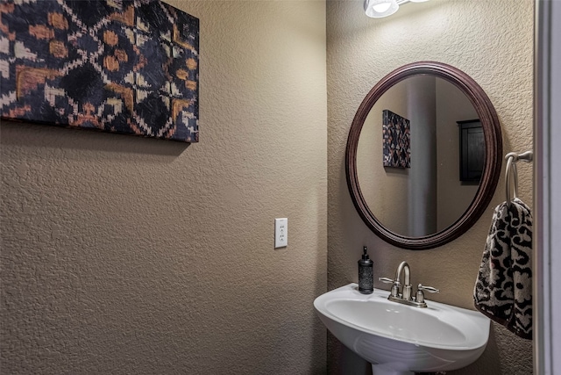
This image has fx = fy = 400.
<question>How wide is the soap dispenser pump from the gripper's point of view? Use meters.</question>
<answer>0.06</answer>
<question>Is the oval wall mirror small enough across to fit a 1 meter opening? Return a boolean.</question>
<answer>True</answer>
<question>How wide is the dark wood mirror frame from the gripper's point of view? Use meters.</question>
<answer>0.63</answer>
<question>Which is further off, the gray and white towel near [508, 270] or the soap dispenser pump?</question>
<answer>soap dispenser pump</answer>
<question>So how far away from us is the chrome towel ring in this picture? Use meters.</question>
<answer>1.30</answer>
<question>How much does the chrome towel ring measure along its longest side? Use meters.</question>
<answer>0.15</answer>
